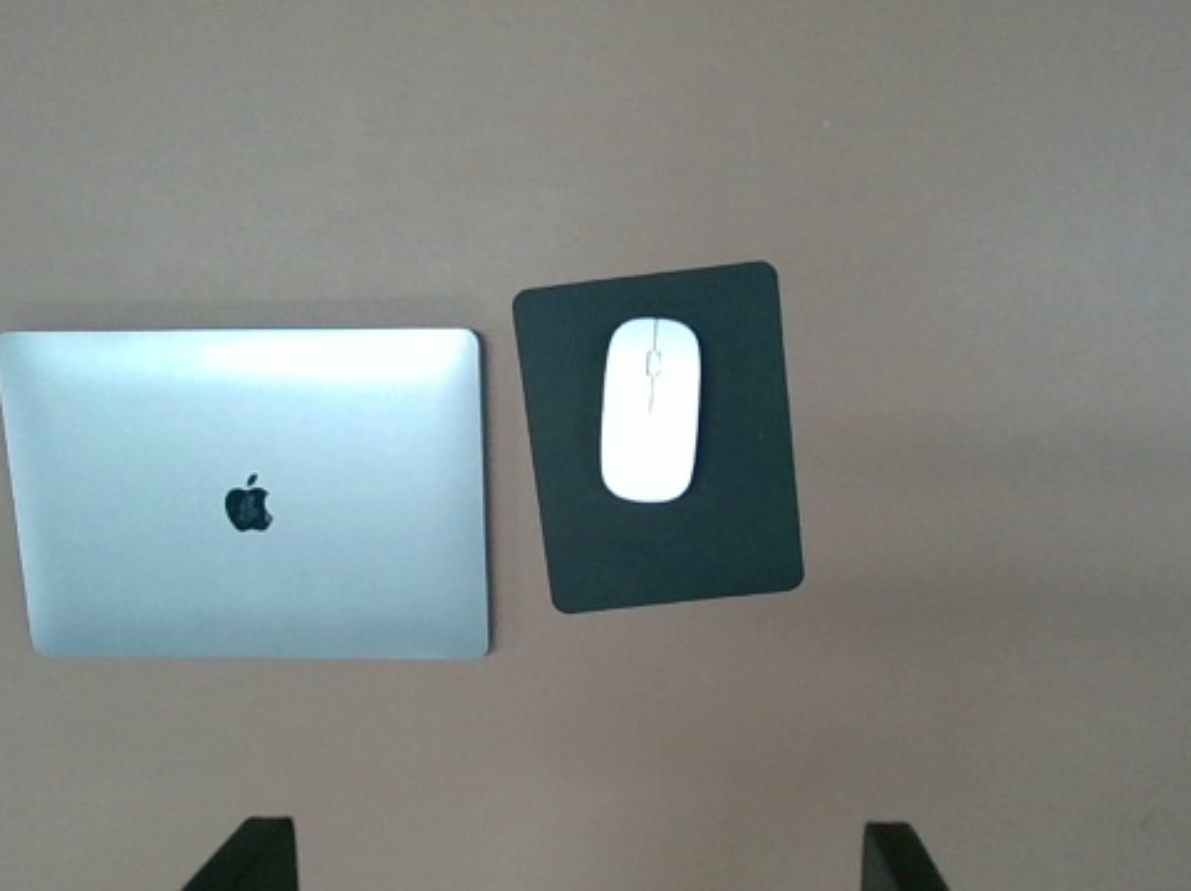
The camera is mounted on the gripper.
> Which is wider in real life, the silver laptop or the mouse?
the silver laptop
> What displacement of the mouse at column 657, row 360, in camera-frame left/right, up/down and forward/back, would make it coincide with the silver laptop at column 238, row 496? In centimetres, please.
26.3 centimeters to the left, then 8.2 centimeters down, then 2.3 centimeters forward
